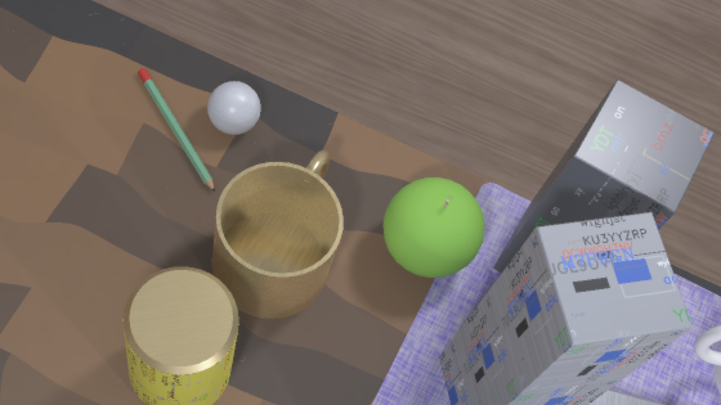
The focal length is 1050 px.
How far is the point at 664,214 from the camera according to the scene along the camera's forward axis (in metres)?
0.673

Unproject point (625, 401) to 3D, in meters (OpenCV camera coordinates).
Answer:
(0.197, 0.149, 0.792)

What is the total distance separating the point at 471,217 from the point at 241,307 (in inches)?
7.26

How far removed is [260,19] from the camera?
71.96 inches

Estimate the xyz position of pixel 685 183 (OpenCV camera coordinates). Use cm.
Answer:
(20.5, -1.2, 67.7)

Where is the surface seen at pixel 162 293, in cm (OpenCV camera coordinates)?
(-12.7, 5.9, 66.8)

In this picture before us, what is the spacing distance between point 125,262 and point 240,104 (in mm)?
153

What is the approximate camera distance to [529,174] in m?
1.776

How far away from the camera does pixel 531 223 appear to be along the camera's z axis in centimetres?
75.8

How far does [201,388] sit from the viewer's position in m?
0.691

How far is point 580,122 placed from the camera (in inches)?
72.40

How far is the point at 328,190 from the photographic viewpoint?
29.61 inches

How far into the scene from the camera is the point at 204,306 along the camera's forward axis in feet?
2.196

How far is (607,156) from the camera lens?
677mm
